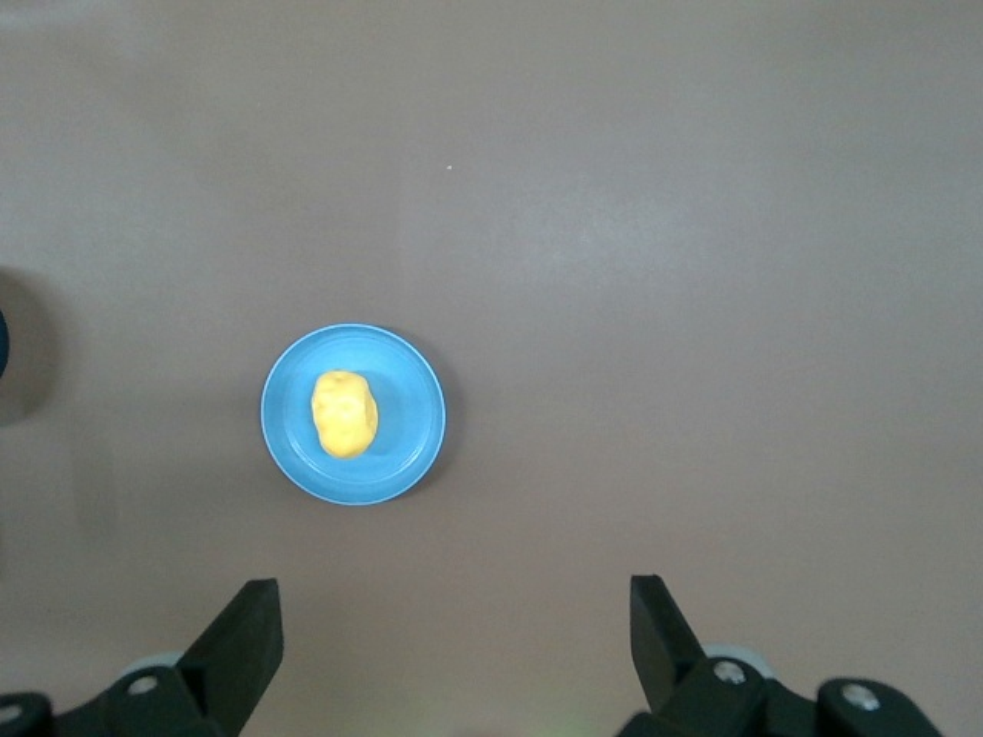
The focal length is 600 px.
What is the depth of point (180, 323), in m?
0.649
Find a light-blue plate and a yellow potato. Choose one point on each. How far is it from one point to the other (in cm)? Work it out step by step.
Light-blue plate: pixel (404, 384), depth ≈ 65.0 cm
Yellow potato: pixel (343, 403), depth ≈ 60.4 cm
Gap across the image ≈ 5.8 cm
Depth gap = 65.0 − 60.4 = 4.6 cm
Straight-line distance = √(gap across the image² + depth gap²) = √(5.8² + 4.6²) = 7.4 cm
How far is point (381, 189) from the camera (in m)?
0.632
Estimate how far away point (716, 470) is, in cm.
66.7
